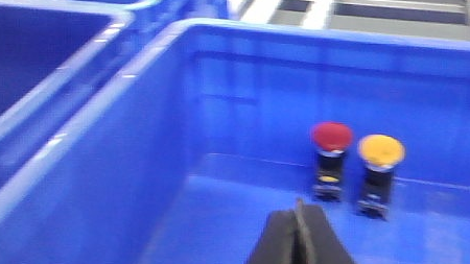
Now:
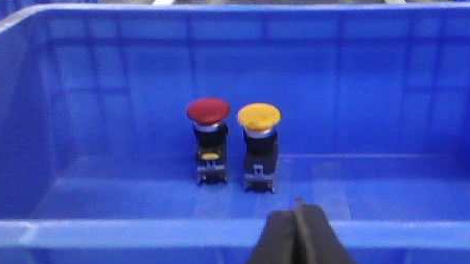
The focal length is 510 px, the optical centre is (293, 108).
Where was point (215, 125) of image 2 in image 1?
[337, 152]
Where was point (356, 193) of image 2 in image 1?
out of view
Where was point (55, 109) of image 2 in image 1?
[194, 111]
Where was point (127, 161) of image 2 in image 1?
[251, 161]
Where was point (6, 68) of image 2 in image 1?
[160, 85]
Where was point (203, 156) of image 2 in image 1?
[322, 177]
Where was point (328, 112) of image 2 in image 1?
[450, 144]
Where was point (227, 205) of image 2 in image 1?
[341, 225]
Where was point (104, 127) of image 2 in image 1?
[234, 129]
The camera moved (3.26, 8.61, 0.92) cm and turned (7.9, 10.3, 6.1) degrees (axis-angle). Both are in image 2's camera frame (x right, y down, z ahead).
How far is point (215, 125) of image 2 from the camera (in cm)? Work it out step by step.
In image 1: (337, 152)
Lens distortion: small
Corrected for the turn = (337, 152) rotated by (-7.9, -10.3, -6.1) degrees = (253, 224)
Parallax in y = 224 − 125 = 99 px
Pixels from centre = 224 − 108 = 116 px
Depth = (focal length × move down − pixels from centre × move ahead) / parallax = (510 × 8.61 − 116 × 0.92) / 99 = (4391.1 − 106.72) / 99 = 4284.38 / 99 = 43.3 cm
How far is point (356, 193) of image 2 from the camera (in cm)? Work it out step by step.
In image 1: out of view, so can't triangulate
Depth ≈ 44.9 cm
